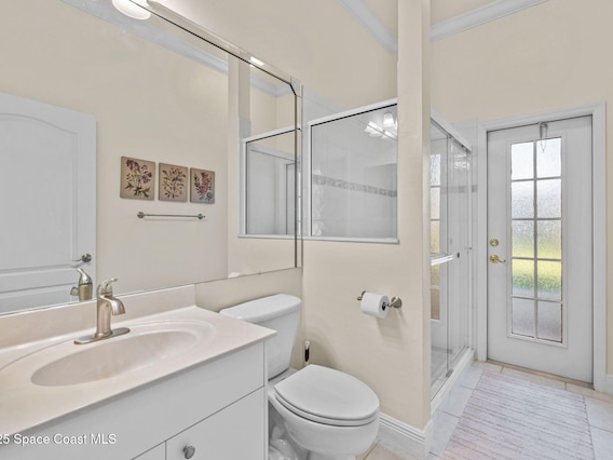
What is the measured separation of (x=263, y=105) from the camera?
6.03 ft

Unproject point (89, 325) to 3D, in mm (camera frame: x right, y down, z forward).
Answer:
(-769, 339, 1136)

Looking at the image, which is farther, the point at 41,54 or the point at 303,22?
the point at 303,22

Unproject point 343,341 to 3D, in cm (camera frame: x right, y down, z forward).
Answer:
(22, 66, 186)

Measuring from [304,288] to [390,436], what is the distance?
931 millimetres

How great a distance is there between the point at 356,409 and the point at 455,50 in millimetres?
2956

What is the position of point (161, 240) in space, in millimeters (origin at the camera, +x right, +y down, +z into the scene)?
(-615, 44, 1353)

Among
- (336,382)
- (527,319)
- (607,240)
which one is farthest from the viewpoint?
(527,319)

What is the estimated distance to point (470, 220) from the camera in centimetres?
264

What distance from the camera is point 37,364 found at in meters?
0.87

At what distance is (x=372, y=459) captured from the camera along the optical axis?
1591 millimetres

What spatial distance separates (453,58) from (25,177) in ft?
10.2

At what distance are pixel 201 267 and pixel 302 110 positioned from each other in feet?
3.94

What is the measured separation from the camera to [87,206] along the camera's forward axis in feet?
3.76

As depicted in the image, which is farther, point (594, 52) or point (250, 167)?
point (594, 52)

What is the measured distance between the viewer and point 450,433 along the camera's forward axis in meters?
1.77

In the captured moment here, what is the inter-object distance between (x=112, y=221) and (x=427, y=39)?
1.71 meters

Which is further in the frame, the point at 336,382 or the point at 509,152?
the point at 509,152

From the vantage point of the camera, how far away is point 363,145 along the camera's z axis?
199 cm

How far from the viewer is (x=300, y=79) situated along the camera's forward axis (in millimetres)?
2072

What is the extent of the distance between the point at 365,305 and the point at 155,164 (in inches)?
47.1

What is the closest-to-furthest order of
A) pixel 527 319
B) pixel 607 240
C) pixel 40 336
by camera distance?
1. pixel 40 336
2. pixel 607 240
3. pixel 527 319

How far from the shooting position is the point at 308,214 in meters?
2.06
